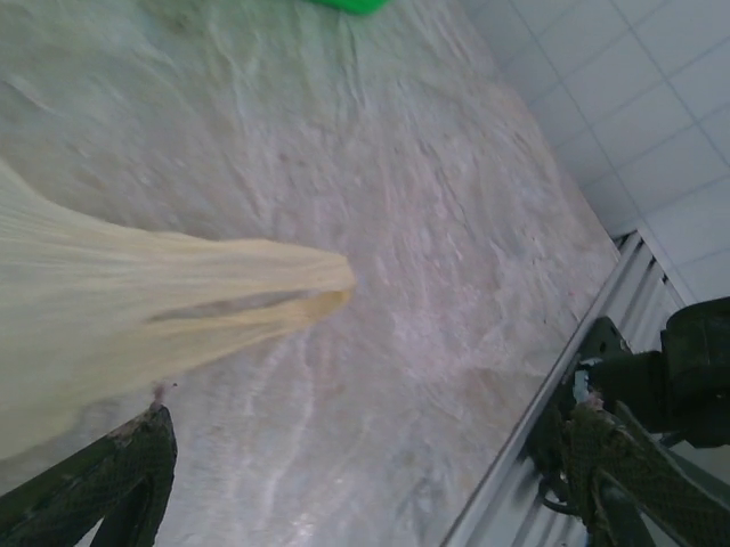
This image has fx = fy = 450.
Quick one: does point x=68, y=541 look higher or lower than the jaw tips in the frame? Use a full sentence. In the frame, point x=68, y=541 appears lower than the jaw tips.
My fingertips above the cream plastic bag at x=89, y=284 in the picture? No.
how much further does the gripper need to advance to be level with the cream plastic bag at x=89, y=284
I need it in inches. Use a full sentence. Along the tool axis, the cream plastic bag sits beyond the tool tip by 4 in.
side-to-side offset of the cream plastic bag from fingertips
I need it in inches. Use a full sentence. The horizontal offset in the image from the tool tip to the cream plastic bag is 5 in to the left.
